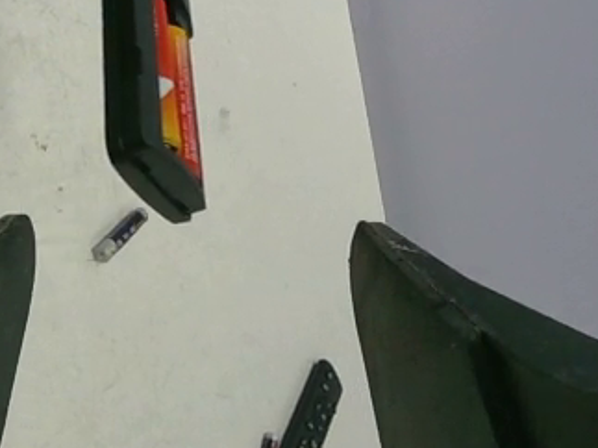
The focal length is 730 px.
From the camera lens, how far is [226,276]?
19.65 inches

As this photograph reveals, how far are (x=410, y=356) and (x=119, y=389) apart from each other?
0.32m

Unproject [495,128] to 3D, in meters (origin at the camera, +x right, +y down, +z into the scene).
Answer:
(0.185, -0.092, 0.716)

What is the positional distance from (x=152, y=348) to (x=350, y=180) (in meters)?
0.32

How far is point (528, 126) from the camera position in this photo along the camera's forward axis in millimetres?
702

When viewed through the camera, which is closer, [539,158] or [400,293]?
[400,293]

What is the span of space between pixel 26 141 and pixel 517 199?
50.6 centimetres

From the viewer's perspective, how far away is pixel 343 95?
692 mm

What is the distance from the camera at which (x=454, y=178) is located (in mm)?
750

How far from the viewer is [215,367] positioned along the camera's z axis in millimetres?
482

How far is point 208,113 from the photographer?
19.40 inches

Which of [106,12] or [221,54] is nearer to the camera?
[106,12]

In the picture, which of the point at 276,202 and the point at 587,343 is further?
the point at 276,202

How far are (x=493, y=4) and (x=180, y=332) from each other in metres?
0.44

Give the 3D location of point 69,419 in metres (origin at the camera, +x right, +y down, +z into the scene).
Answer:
(-0.116, 0.098, 0.366)

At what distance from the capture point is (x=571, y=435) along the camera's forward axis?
0.07 m

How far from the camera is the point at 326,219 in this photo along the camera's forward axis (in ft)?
2.11
